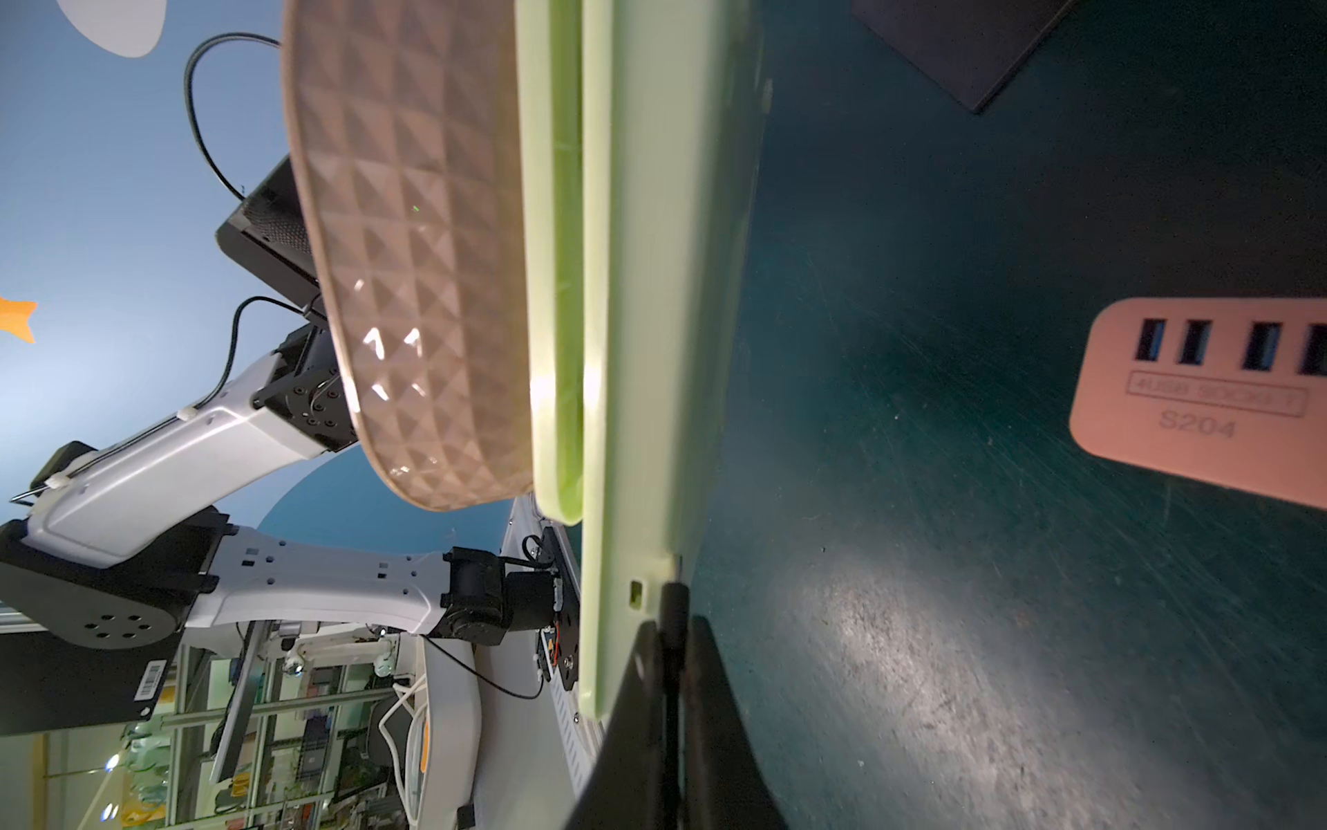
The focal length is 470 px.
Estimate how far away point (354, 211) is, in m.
0.08
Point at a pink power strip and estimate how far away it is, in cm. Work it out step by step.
Location: (1200, 399)
Endpoints: (1198, 479), (1199, 299)
Apparent size = √((1199 - 1198)² + (479 - 299)²) = 180 px
True size ≈ 4.9 cm
Distance from the camera = focal length · true size / apparent size = 470 · 4.9 / 180 = 12.8 cm
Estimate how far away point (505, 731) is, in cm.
69.2
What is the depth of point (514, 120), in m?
0.08
